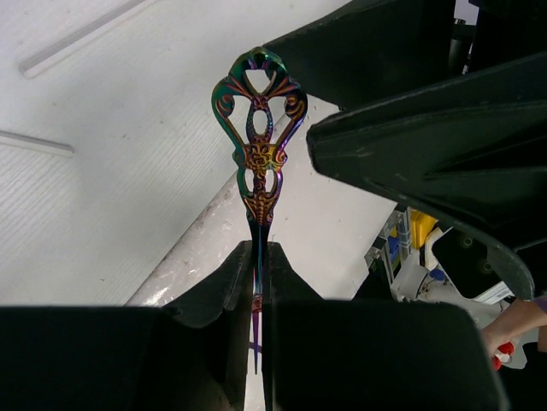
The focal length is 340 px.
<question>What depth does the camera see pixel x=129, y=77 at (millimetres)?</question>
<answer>255 mm from the camera.</answer>
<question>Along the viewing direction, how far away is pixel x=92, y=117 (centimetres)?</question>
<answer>Maybe 24.6 cm.</answer>
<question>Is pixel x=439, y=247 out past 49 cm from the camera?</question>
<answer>No.</answer>
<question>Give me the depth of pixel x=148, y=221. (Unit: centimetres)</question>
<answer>Looks like 31.4 cm.</answer>
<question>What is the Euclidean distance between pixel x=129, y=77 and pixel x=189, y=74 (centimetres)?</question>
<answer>roughly 5.5 cm</answer>
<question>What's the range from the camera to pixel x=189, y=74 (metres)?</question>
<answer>Looks like 0.291 m.</answer>
